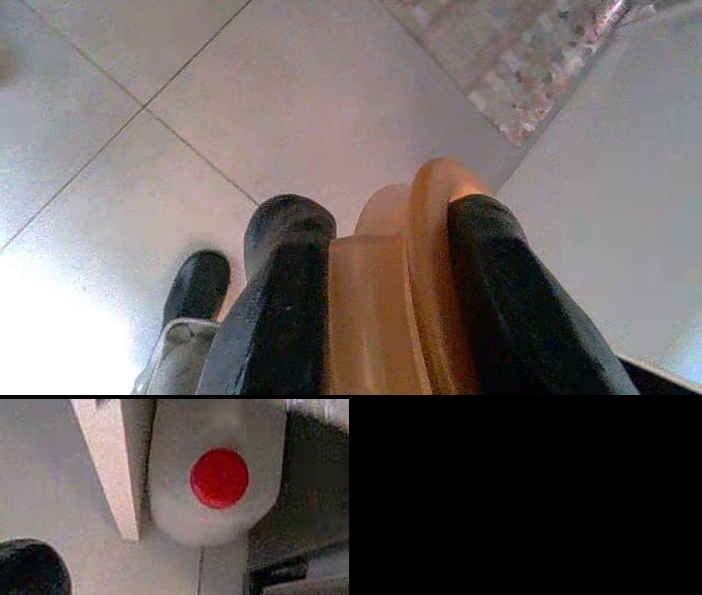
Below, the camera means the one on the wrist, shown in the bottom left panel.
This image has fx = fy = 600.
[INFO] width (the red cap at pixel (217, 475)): 4.8 cm.
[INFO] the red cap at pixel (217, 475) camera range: 47.1 cm.
